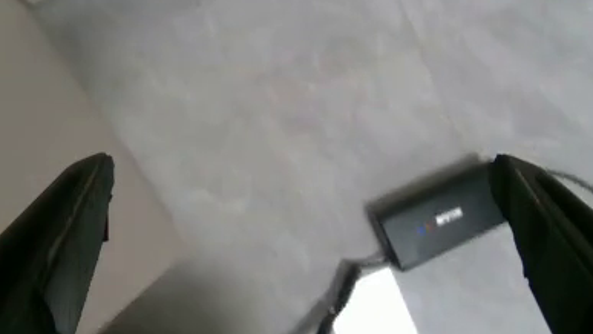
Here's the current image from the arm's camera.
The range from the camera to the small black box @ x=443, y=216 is 771 mm.
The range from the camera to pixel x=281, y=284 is 792 mm.
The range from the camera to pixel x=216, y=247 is 767 mm.
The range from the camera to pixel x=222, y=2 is 802 mm.
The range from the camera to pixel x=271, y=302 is 789 mm.
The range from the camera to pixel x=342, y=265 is 807 mm.
